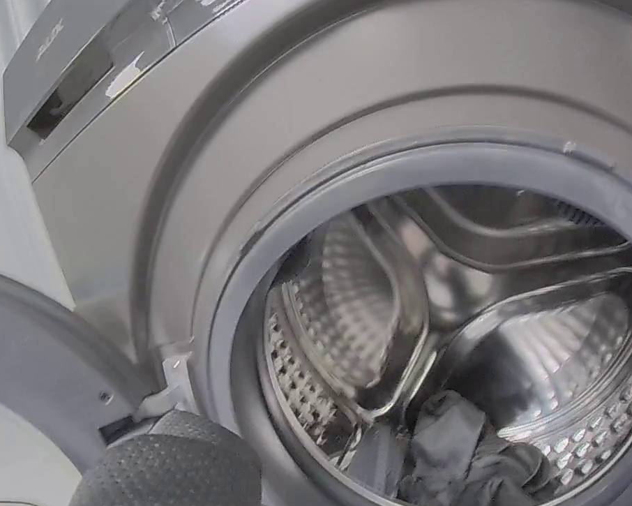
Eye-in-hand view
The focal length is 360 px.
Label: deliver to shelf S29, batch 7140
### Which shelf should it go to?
shelf S29

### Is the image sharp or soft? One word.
Soft

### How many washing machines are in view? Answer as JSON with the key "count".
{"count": 1}

### Seen from the camera, which is farther off, the surface at <111, 3> or the drum near <453, 458>?
drum near <453, 458>

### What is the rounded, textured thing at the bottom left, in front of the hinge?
a dark grey, dimpled gripper finger

